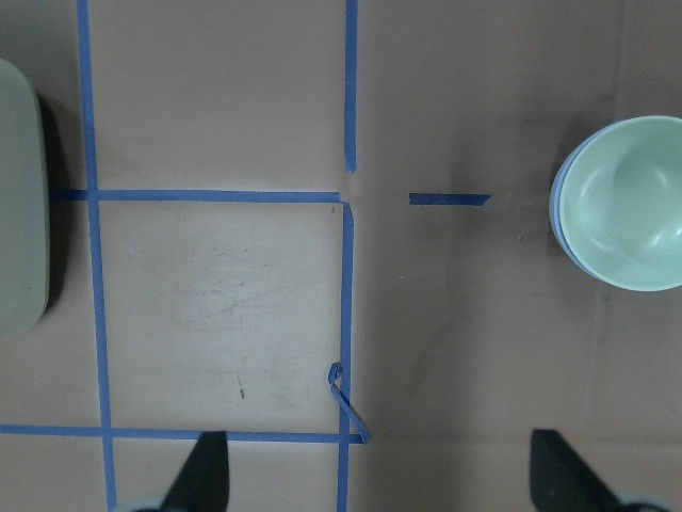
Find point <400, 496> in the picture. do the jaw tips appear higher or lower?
The jaw tips are higher in the picture.

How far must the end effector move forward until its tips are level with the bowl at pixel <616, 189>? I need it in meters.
Something like 0.293 m.

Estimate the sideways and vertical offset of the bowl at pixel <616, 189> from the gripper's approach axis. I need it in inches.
It's 9.2 in to the right and 3.5 in up.

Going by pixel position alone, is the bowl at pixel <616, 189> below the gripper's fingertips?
No.

